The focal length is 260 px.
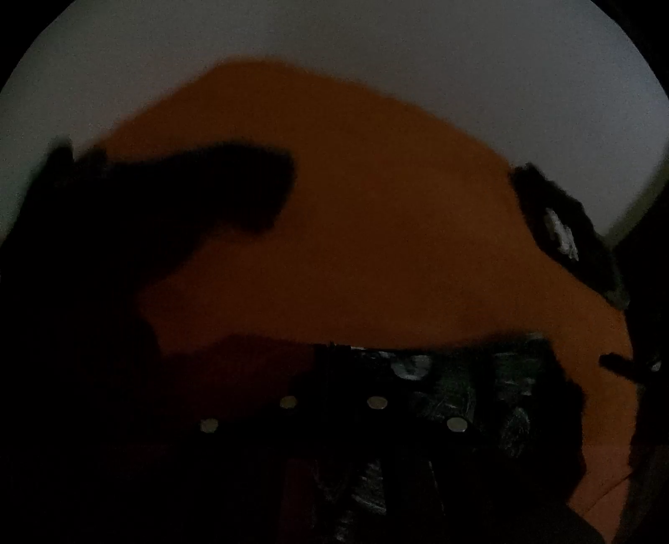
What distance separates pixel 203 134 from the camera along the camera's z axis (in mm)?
295

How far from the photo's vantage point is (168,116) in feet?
0.99

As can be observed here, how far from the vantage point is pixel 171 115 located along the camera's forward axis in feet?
1.00

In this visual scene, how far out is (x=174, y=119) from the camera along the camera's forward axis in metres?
0.30
